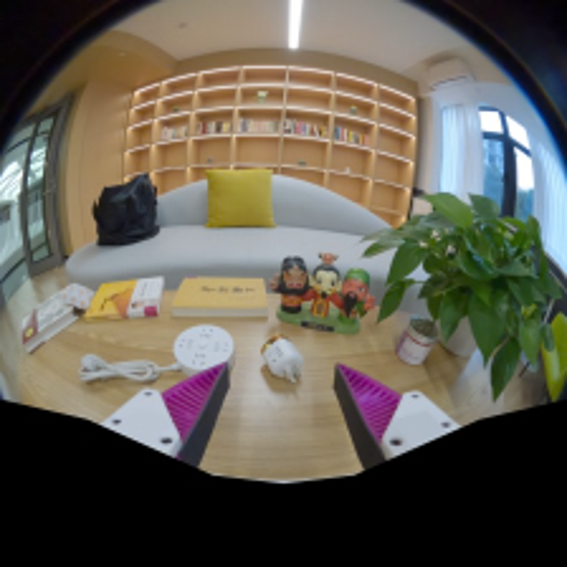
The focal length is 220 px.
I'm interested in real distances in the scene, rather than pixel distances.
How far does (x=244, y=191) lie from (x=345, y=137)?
194.2 centimetres

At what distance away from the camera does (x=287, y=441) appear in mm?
225

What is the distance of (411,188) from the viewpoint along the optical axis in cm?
240.8

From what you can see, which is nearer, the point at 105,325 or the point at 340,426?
the point at 340,426

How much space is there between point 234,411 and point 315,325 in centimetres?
23.3

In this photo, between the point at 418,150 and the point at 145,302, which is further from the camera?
the point at 418,150

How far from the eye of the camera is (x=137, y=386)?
257 mm

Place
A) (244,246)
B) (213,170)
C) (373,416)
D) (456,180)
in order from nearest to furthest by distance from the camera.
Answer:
1. (373,416)
2. (244,246)
3. (213,170)
4. (456,180)

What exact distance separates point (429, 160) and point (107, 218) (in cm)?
326.9

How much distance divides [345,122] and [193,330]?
115.89 inches

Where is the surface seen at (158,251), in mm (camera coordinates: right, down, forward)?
(-543, -133, 842)

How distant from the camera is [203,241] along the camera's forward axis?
0.97 meters

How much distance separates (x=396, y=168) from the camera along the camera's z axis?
2.48 meters

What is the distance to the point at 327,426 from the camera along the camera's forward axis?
24.7 cm

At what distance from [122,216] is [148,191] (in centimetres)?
20.1

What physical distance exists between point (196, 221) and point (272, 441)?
1.28 metres

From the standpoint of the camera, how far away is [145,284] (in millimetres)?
480

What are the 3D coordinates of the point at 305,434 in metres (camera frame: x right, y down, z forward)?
(0.027, 0.196, 0.237)

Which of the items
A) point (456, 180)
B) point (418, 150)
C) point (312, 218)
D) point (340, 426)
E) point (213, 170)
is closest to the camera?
point (340, 426)

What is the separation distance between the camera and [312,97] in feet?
6.49

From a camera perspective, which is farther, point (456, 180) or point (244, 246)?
point (456, 180)

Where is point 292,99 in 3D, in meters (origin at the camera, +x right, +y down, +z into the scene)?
(0.104, -2.234, 2.003)

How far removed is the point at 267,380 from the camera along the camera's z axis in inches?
12.34
